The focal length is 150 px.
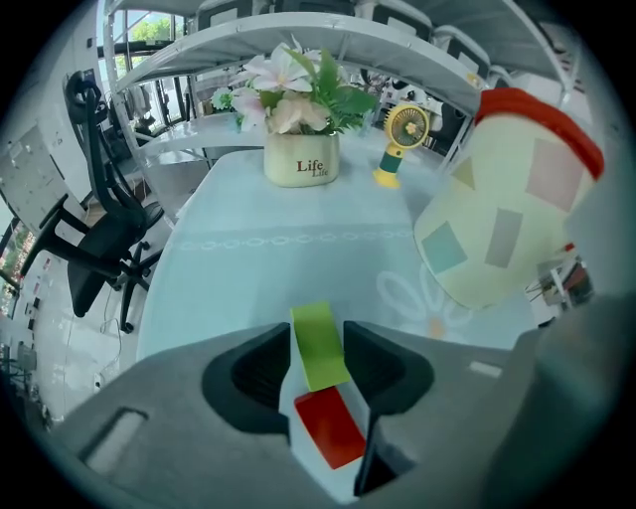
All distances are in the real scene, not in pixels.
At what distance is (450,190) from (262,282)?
0.218m

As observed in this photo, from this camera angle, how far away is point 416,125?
179 millimetres

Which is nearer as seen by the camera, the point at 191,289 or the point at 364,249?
the point at 191,289

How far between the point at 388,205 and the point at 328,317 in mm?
202

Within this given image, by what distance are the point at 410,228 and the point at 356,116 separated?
16.9 cm

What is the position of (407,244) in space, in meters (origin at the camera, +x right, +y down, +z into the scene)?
(0.120, -0.008, 0.180)

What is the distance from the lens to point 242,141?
440 millimetres

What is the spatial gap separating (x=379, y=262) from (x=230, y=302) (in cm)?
15.3

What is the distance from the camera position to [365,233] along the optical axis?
18.1 centimetres

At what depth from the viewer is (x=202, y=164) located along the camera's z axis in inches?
40.23

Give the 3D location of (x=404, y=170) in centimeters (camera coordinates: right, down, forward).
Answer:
(23.3, -21.2, 33.6)

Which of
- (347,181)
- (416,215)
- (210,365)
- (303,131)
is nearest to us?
(210,365)

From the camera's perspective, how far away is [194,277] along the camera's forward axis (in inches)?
4.77

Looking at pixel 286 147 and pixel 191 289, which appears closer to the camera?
pixel 191 289

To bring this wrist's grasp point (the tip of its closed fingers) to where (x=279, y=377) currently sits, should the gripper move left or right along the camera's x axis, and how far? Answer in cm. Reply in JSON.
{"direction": "left", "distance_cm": 3.0}

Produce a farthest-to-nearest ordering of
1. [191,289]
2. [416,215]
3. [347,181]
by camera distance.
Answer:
1. [347,181]
2. [416,215]
3. [191,289]

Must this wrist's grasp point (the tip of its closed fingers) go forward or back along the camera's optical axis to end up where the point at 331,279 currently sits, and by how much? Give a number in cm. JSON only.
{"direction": "forward", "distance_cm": 3.0}

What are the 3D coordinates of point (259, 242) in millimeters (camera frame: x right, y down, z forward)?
(-61, -9, 155)

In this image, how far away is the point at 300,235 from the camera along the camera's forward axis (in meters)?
0.167

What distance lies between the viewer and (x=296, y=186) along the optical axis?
21.7 cm

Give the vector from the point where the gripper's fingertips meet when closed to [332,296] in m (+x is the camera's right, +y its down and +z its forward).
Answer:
(0.006, -0.011, 0.020)

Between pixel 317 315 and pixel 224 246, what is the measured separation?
0.396ft

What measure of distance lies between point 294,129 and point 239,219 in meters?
0.133

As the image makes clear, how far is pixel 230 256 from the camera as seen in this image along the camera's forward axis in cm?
14.0

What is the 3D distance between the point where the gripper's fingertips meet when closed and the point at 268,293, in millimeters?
54

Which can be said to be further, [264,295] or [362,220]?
[362,220]

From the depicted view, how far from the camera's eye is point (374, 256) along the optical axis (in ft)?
0.528
